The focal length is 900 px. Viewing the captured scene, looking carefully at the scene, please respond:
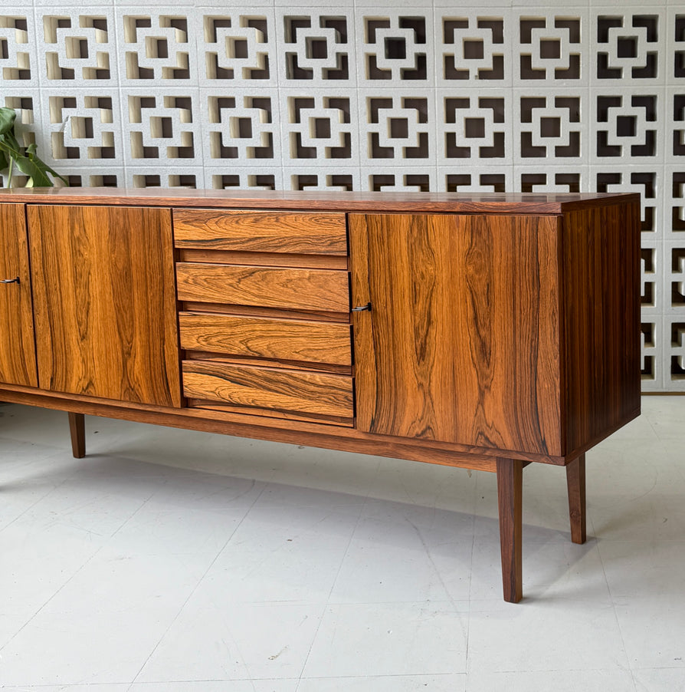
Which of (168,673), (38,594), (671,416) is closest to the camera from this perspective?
(168,673)

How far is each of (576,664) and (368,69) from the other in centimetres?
260

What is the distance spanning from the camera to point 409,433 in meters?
2.07

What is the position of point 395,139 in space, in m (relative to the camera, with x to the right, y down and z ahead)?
(0.22, -0.85, 3.70)

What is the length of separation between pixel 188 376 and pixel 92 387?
35 centimetres

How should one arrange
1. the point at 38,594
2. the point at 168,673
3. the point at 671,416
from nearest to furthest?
the point at 168,673 → the point at 38,594 → the point at 671,416

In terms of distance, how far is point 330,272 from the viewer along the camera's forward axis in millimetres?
2086

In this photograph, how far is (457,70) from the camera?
12.4 ft

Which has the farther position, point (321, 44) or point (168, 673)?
point (321, 44)

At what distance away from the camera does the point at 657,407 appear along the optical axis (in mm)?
3623

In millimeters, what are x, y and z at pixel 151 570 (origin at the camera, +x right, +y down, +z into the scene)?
(-488, 573, 2289)

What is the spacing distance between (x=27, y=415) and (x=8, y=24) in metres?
1.70

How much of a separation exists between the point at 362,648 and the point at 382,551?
19.2 inches

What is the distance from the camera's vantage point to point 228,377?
2277 millimetres

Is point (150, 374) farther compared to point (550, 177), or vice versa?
point (550, 177)

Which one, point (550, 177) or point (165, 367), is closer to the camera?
point (165, 367)

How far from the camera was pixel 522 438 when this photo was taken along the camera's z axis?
1.93 meters

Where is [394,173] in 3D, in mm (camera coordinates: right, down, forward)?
(218, -719, 3729)

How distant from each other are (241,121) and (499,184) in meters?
1.16

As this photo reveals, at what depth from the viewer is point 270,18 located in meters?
3.67

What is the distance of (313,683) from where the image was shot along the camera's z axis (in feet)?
5.79

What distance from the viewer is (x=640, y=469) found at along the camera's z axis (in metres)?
2.89

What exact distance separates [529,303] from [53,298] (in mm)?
1358
